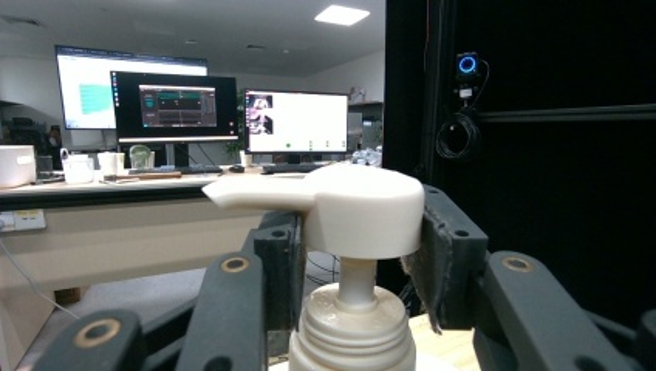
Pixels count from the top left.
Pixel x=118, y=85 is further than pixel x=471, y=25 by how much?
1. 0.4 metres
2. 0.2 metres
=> 1.
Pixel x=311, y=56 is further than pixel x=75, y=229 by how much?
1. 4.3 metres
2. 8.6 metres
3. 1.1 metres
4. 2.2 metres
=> 1.
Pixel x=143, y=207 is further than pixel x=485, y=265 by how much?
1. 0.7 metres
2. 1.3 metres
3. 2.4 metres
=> 2.
